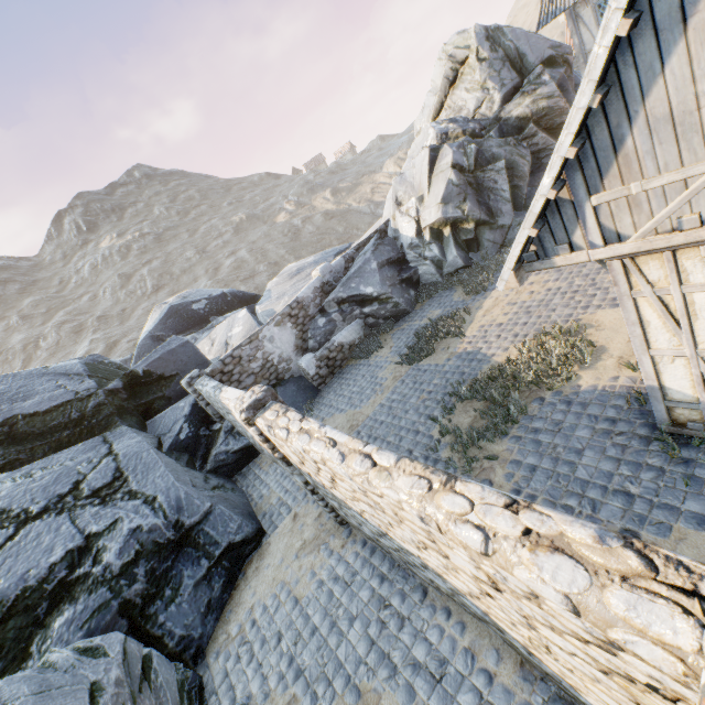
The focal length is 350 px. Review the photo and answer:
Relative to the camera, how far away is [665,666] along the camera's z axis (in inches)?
56.4

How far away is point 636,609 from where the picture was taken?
1.53m

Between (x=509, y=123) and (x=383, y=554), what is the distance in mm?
15673

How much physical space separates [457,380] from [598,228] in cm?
504

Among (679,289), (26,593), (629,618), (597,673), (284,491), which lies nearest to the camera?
(629,618)

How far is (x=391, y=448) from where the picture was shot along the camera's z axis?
808cm

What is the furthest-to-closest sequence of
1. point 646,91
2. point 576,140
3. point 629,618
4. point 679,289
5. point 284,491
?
point 284,491, point 679,289, point 576,140, point 646,91, point 629,618

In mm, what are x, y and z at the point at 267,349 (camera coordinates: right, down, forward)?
(-3035, -98, 12531)

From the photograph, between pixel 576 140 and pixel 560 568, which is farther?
pixel 576 140

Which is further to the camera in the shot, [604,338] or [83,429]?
[83,429]

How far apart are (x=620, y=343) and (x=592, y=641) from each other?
652 centimetres

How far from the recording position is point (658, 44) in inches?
104

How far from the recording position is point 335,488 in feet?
15.8

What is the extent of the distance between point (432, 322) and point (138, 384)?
406 inches

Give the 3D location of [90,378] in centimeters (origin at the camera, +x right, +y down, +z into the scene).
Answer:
(-870, 86, 1172)

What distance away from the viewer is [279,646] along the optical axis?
5.76 m

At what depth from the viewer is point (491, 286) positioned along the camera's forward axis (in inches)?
461

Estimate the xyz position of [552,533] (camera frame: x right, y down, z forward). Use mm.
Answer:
(1113, 1009, 1962)

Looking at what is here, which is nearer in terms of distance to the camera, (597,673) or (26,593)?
(597,673)

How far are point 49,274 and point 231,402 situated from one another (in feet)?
297

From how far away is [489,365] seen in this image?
27.9ft

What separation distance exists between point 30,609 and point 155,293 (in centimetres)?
5424

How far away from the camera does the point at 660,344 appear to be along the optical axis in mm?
4301
